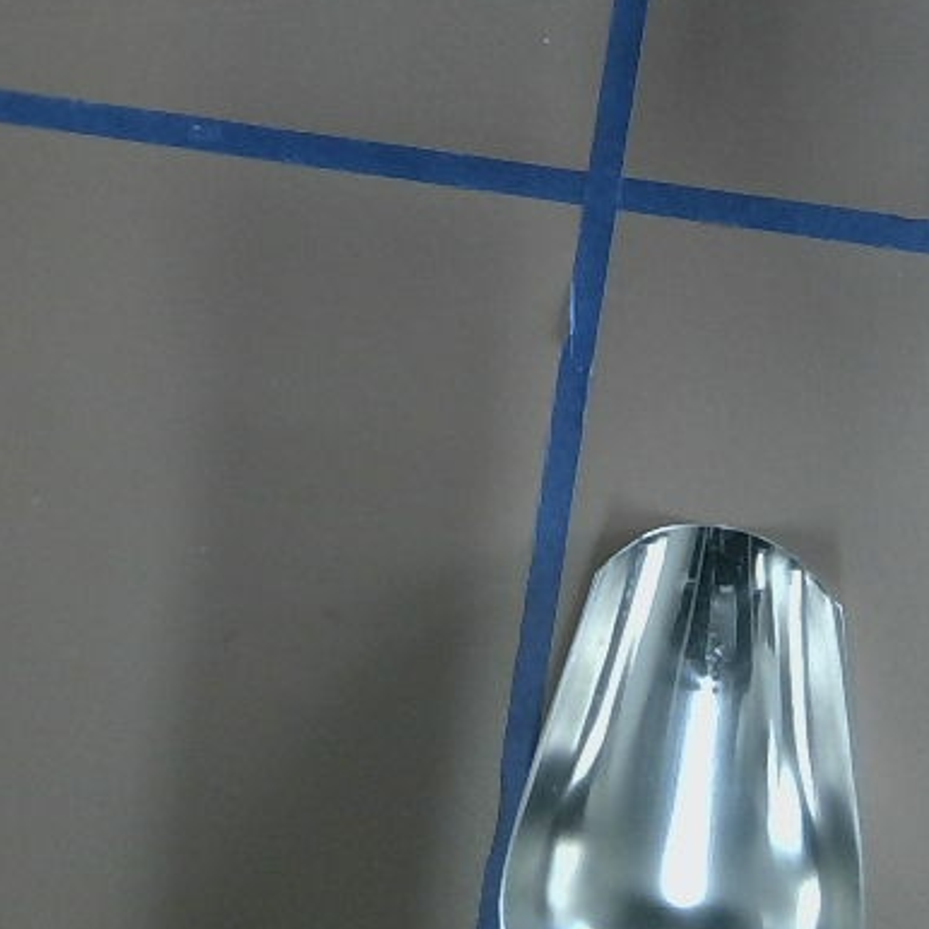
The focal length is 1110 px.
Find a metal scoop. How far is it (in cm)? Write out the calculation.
Position in the image: (687, 819)
Edges: (542, 737), (848, 737)
Size in pixels = 848 - 542 = 306 px
Real size ~ 8.7 cm
Distance from the camera = focal length * real size / size in pixels = 1110 * 8.7 / 306 = 31.6 cm
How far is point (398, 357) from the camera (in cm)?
33.6
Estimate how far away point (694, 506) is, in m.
0.33
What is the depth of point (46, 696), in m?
0.34
